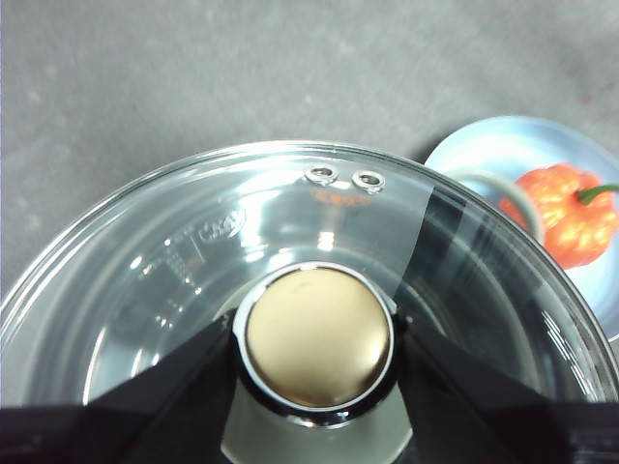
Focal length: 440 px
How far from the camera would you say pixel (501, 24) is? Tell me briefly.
18.3 inches, roughly.
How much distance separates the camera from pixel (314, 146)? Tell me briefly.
Looks like 8.9 inches.
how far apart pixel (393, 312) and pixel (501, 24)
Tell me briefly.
Somewhere around 18.0 inches.
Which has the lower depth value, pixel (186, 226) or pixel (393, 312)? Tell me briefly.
Going with pixel (393, 312).
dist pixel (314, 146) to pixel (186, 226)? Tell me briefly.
Estimated: 3.0 inches.
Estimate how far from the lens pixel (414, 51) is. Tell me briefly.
The camera is 17.5 inches from pixel (414, 51).
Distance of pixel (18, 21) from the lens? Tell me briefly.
It's 16.9 inches away.
